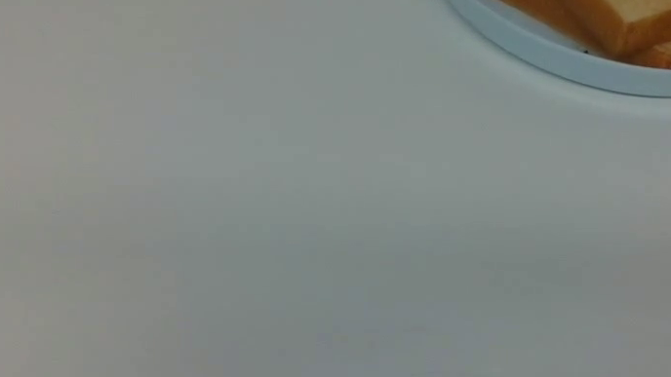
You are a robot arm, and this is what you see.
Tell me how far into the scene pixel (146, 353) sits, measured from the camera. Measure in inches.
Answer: 9.8 in.
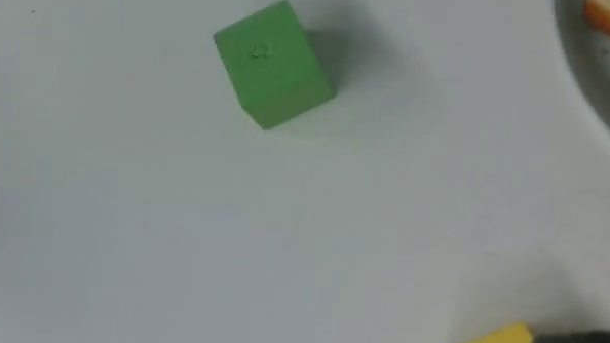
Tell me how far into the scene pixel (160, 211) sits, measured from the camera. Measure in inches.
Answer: 16.0 in.
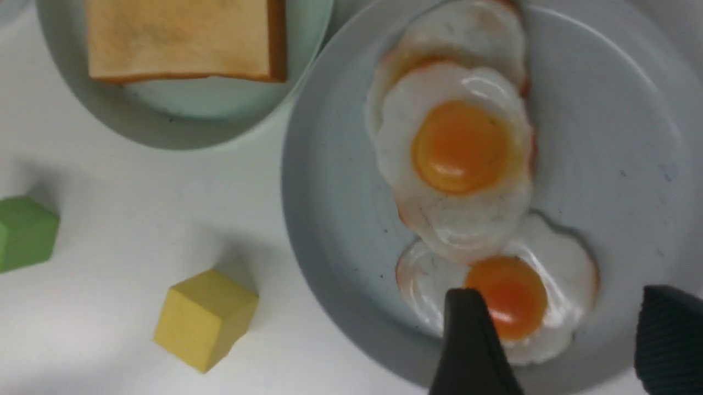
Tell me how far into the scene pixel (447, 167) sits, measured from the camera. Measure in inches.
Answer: 8.6 in.
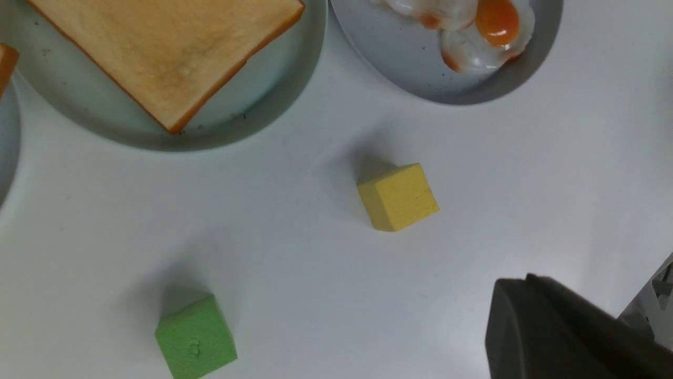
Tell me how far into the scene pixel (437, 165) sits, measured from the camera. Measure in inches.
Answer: 13.7 in.
